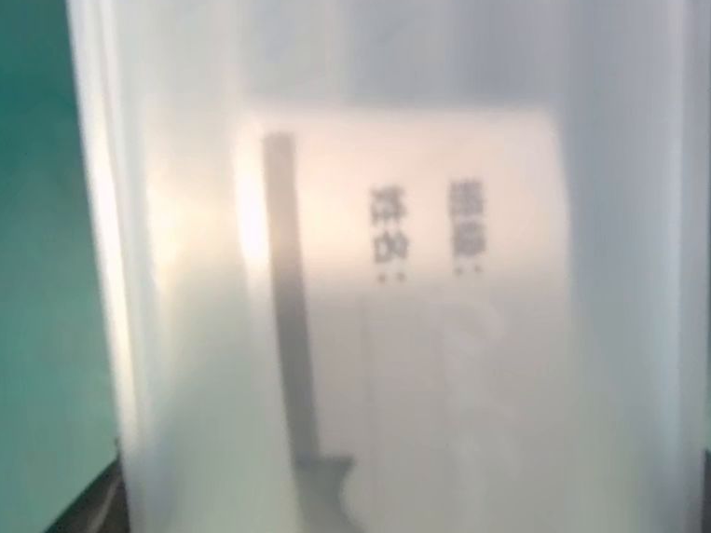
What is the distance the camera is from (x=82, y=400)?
182 millimetres

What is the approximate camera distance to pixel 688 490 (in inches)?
3.35

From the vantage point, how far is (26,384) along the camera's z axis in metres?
0.184

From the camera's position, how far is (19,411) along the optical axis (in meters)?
0.186

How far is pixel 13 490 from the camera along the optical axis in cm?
19.1

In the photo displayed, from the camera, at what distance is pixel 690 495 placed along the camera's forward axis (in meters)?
0.085

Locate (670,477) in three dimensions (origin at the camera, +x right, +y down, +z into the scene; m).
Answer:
(0.039, 0.024, 0.081)

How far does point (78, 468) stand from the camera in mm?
187

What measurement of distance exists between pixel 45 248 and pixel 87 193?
19mm

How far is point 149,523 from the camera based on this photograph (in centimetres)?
8.0

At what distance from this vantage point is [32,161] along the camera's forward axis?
0.171 meters

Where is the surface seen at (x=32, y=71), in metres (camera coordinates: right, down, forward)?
(-0.086, -0.049, 0.165)

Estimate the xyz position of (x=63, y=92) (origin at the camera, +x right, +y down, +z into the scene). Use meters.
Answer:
(-0.077, -0.044, 0.165)
